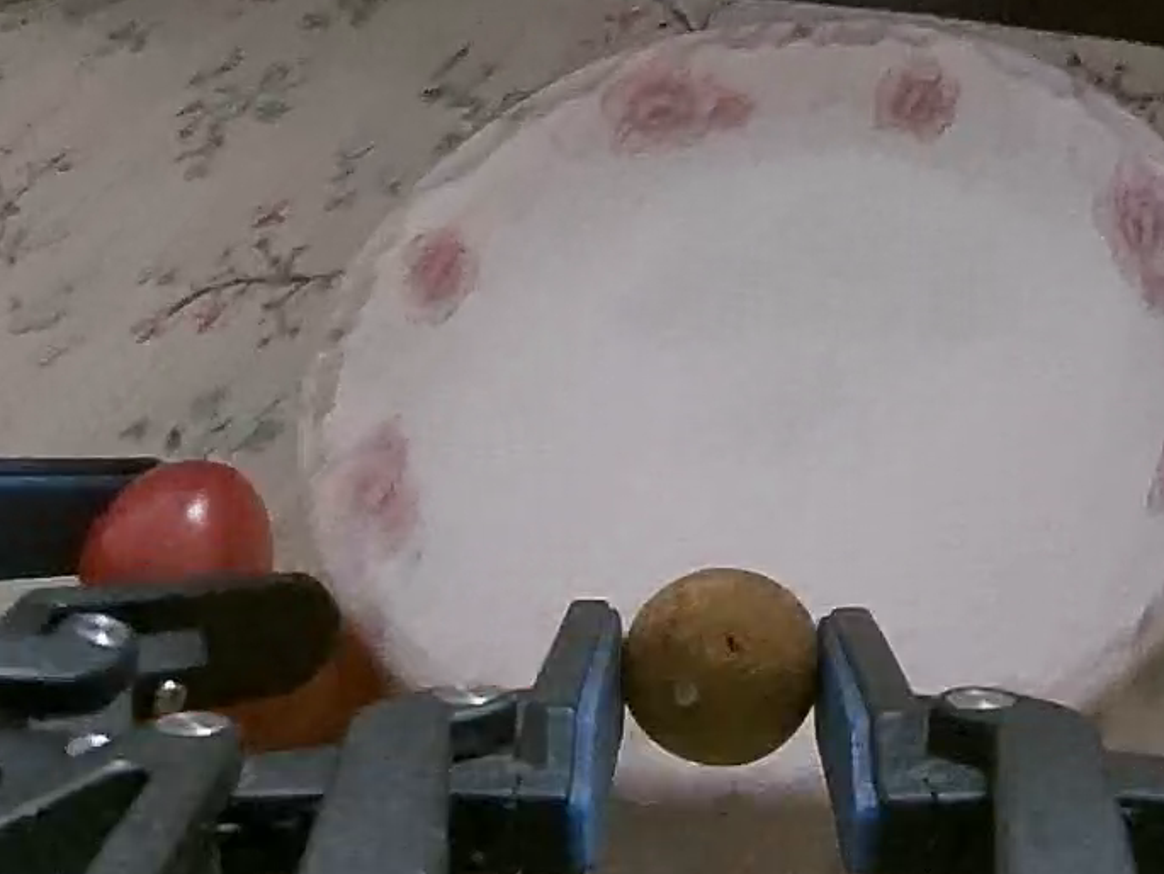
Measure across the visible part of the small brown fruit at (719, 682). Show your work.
True span ≈ 2.3 cm
Edges: (719, 568), (719, 767)
Span in pixels = 767 - 568 = 199 px
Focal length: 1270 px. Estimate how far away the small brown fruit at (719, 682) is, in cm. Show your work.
Distance from the camera = focal length × true span / span in pixels = 1270 × 2.3 / 199 = 14.7 cm
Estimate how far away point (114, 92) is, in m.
0.376
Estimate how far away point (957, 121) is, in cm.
28.1
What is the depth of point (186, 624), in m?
0.148
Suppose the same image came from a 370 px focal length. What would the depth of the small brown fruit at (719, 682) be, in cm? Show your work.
Distance from the camera = focal length × true span / span in pixels = 370 × 2.3 / 199 = 4.3 cm
